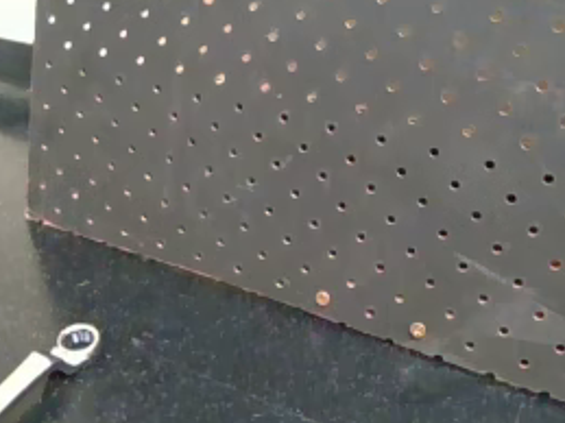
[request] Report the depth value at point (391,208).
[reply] Approximately 35.9 centimetres
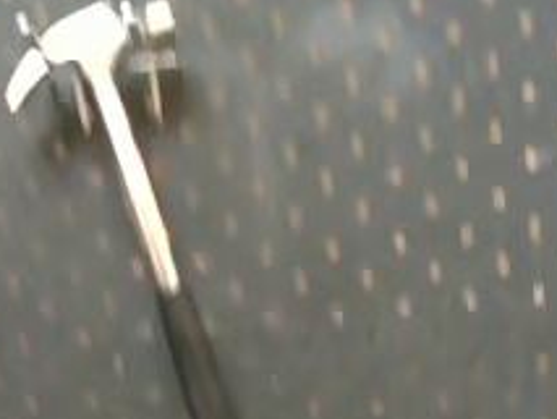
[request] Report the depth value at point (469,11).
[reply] Approximately 34.2 centimetres
